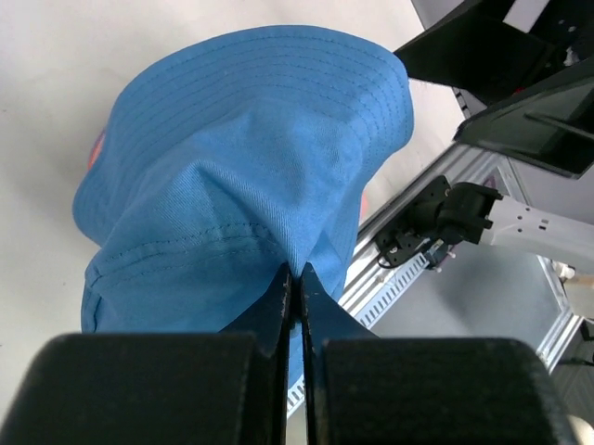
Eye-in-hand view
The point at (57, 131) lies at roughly 16 in from the camera.
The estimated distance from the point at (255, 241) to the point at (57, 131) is 15 in.
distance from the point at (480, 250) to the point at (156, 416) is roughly 32 in
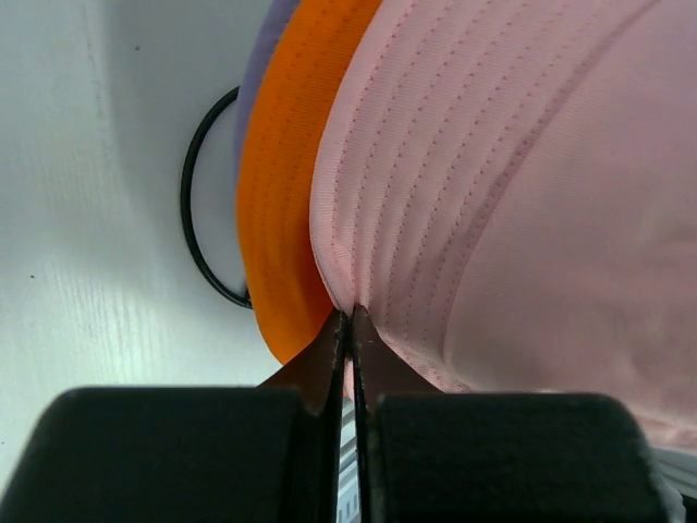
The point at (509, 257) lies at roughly 6 in from the camera.
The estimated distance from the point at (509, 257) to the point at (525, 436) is 5 in.
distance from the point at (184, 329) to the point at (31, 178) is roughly 4 in
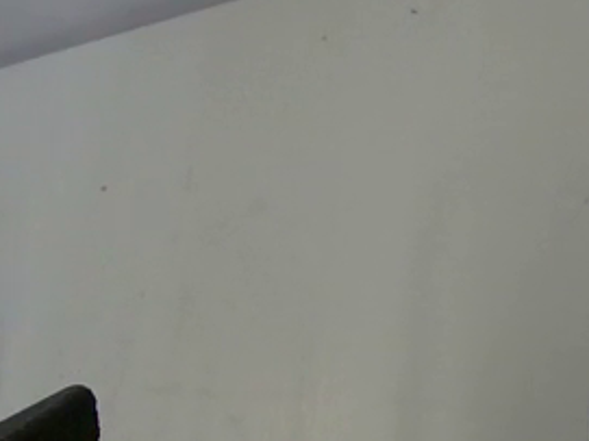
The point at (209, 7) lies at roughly 28 in from the camera.
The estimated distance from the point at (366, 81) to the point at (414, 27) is 2 in.
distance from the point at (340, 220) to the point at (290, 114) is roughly 4 in
